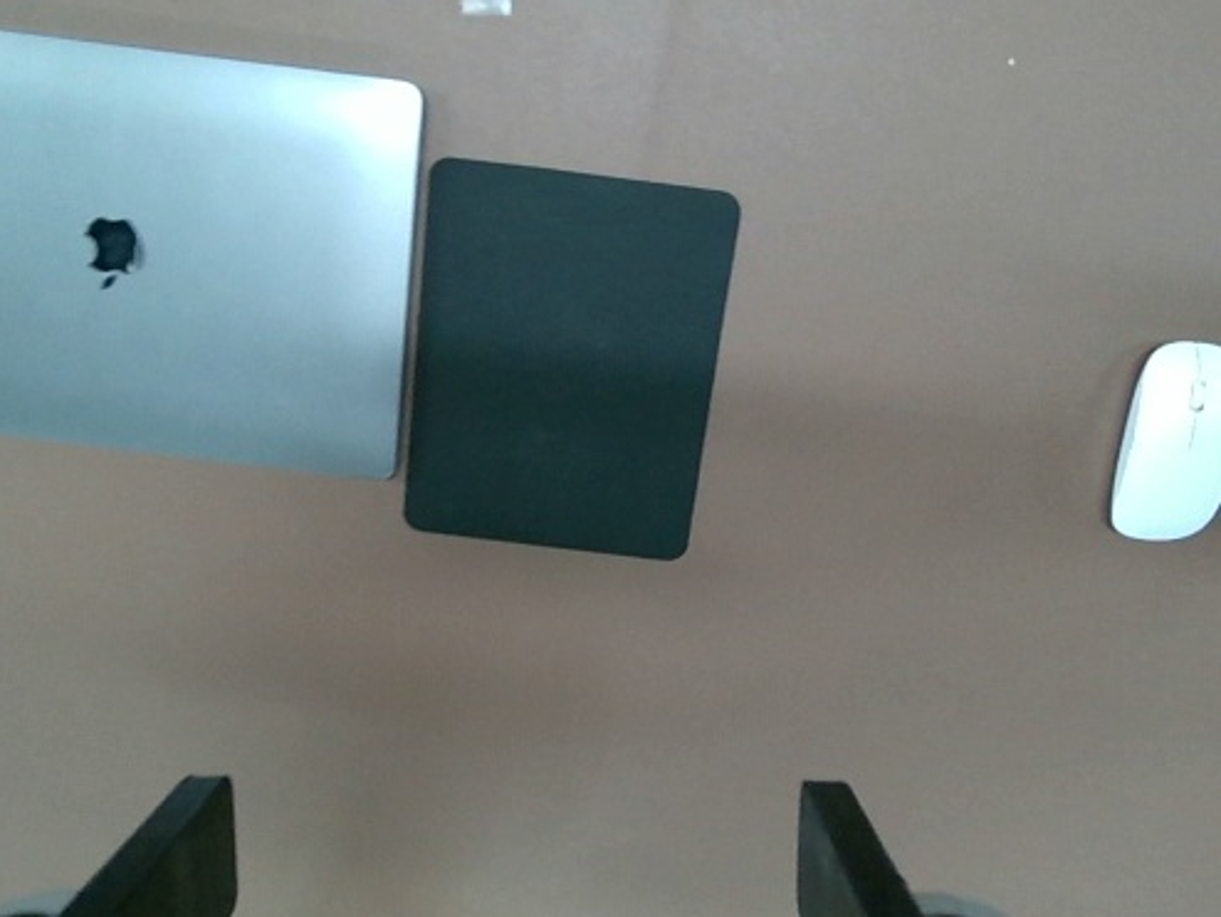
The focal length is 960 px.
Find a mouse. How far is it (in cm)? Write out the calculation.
Position in the image: (1177, 443)
Endpoints: (1159, 539), (1203, 344)
Size in the image = sqrt((1203 - 1159)^2 + (539 - 344)^2) = 200 px
Actual size ≈ 10.9 cm
Depth = focal length * actual size / size in the image = 960 * 10.9 / 200 = 52.3 cm
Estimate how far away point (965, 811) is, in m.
0.59
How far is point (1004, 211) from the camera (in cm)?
49.4
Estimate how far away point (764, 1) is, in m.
0.47
